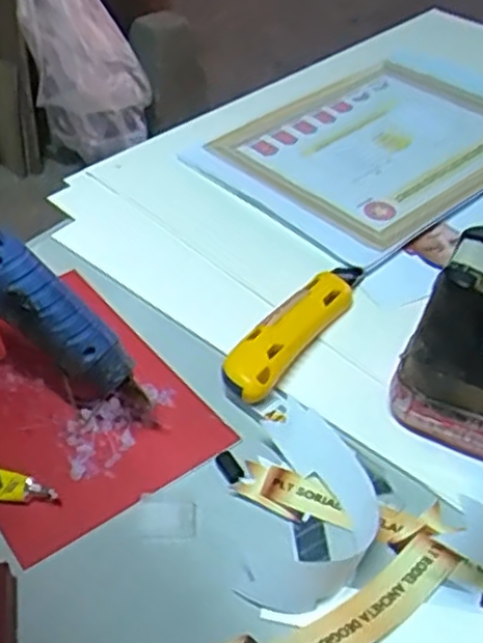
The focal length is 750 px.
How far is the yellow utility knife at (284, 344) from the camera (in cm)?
48.4
